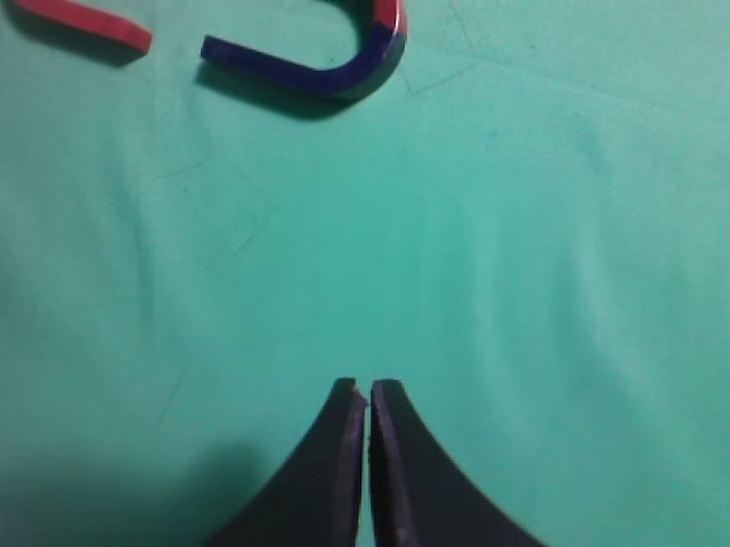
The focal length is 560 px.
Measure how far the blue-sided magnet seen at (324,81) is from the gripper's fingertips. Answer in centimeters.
16.9 centimeters

